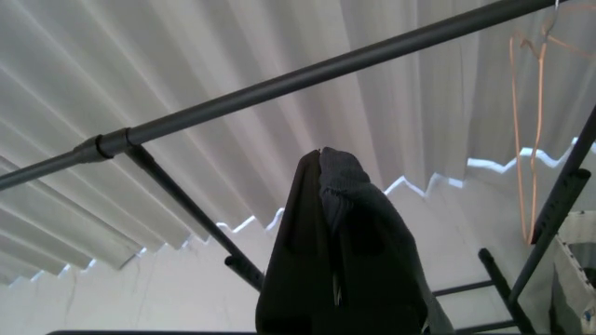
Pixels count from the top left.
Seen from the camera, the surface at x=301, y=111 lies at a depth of 44.9 inches.
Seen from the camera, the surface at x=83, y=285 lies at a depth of 69.3 inches.
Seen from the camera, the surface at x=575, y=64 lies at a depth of 41.6 inches.
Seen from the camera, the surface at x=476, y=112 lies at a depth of 46.3 inches.
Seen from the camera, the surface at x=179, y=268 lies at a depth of 64.0 inches.
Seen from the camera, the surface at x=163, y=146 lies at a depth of 48.5 inches.
